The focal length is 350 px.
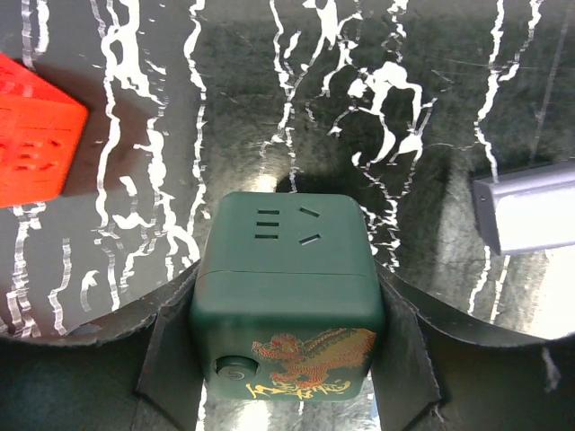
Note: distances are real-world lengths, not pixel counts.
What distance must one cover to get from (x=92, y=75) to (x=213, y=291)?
15.4 centimetres

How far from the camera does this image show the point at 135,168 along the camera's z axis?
0.620 ft

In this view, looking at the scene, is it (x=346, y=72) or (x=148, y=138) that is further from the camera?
(x=148, y=138)

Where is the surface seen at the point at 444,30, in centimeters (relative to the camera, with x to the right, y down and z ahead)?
(6.3, -7.8, 14.4)

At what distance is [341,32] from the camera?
0.502 ft

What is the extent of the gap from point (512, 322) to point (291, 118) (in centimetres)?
13.8

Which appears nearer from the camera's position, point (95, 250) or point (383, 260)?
point (383, 260)

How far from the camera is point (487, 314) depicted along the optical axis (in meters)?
0.161

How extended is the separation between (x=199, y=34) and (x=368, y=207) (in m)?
0.116

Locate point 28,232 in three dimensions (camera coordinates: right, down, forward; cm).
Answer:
(-16.2, 0.8, 21.5)

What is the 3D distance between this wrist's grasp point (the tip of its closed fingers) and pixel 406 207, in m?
0.061

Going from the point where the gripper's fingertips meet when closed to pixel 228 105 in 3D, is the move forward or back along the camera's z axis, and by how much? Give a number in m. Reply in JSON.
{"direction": "forward", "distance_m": 0.021}

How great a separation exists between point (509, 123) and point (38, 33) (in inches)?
9.40

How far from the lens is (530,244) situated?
0.126m

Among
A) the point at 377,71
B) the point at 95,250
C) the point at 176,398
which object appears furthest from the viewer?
the point at 95,250

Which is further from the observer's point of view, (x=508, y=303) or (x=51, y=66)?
(x=51, y=66)

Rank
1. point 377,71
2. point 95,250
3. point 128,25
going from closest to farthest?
point 377,71 < point 128,25 < point 95,250

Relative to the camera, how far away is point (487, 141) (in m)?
0.148

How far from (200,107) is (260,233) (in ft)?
0.298

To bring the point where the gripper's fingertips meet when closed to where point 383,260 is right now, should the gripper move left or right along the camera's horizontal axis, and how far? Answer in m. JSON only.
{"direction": "right", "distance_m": 0.046}

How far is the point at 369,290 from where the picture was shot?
0.101 metres

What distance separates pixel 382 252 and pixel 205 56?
0.417 ft

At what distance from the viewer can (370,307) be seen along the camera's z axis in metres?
0.097

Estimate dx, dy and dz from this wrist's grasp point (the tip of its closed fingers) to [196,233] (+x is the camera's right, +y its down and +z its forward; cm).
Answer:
(-4.9, -1.2, 3.8)

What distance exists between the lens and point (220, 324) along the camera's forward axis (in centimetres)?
9.4

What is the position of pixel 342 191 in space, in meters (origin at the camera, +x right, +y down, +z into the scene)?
(0.024, -0.013, 0.165)

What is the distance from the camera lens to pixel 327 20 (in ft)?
0.503
